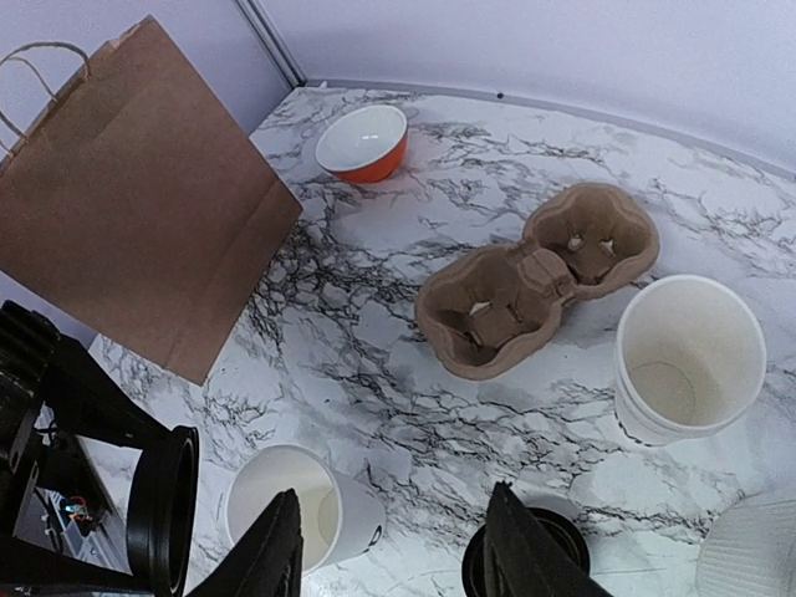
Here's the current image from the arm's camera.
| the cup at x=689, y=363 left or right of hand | right |
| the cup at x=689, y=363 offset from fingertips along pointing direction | 14 cm |
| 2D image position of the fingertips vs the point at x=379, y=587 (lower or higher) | higher |
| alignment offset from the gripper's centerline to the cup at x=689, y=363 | right 21 cm, down 7 cm |
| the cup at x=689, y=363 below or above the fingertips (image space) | above |
